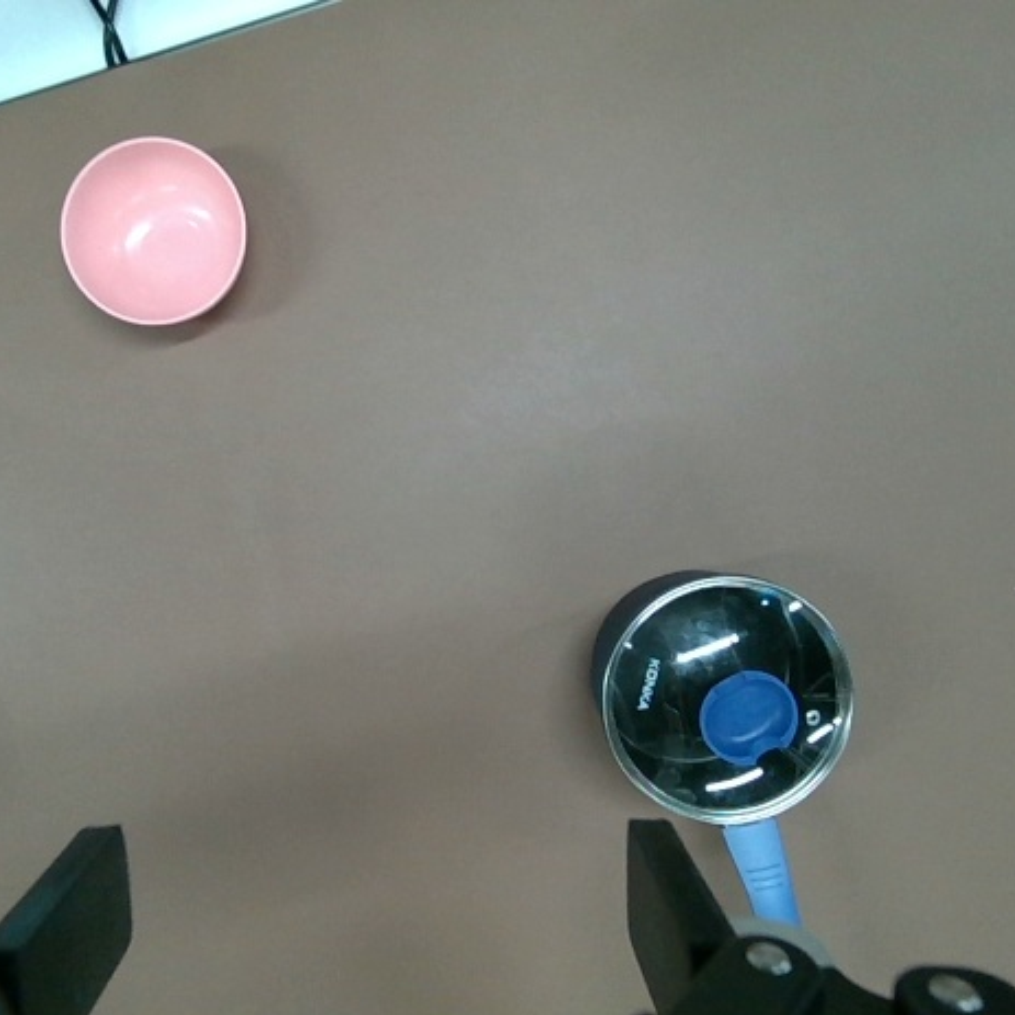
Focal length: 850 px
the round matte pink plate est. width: 0.136 m
